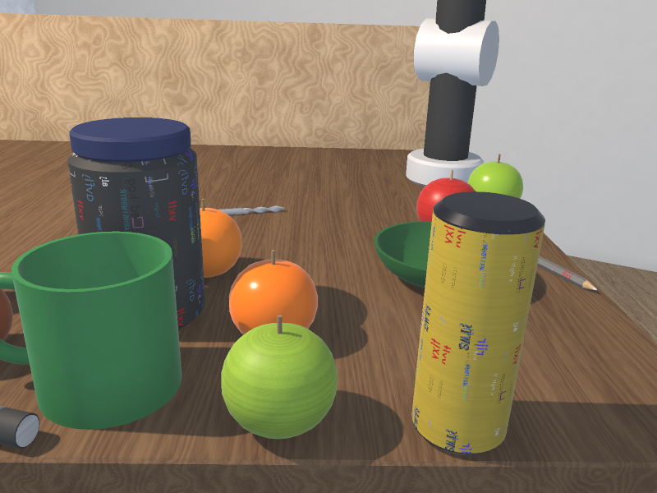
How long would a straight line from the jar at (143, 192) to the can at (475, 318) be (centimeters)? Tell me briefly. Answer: About 21.9 cm, straight-line.
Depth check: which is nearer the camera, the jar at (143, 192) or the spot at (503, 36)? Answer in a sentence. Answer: That would be the jar at (143, 192).
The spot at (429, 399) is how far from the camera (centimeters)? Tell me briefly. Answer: Maybe 30.5 cm.
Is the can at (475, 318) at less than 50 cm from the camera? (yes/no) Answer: yes
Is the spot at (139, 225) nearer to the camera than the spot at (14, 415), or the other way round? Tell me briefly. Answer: The spot at (14, 415), I think.
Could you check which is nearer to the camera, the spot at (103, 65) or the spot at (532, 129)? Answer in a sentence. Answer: It looks like the spot at (103, 65) is nearer.
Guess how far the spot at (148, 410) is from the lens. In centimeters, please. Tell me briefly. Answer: Maybe 33.2 cm.
